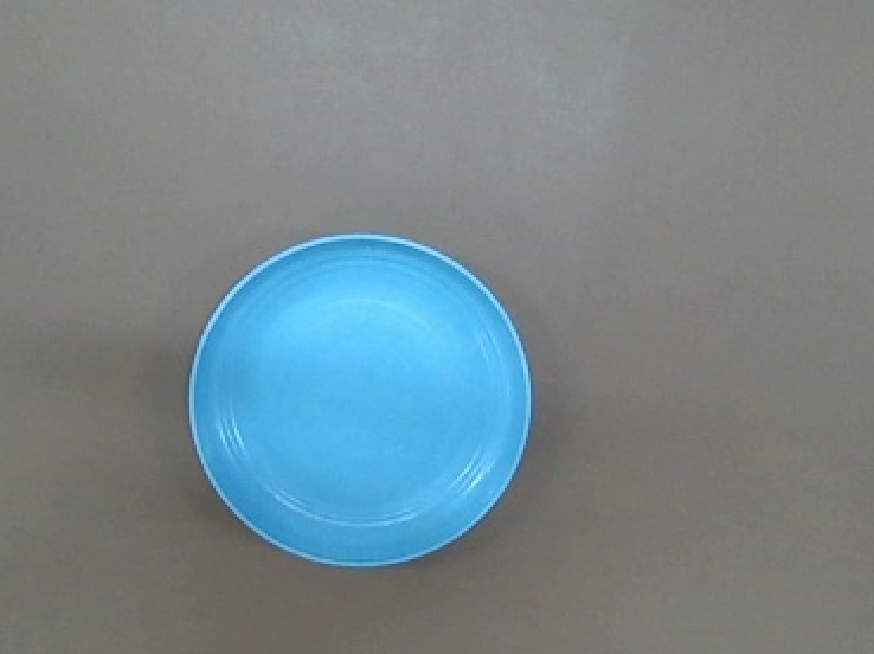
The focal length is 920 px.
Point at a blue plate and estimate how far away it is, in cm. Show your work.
Position in the image: (358, 392)
Edge pixels: (190, 400), (529, 400)
Size in pixels = 529 - 190 = 339 px
True size: about 19.7 cm
Depth = focal length * true size / size in pixels = 920 * 19.7 / 339 = 53.5 cm
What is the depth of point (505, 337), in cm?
53.1
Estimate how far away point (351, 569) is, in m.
0.574
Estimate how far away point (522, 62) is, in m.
0.527
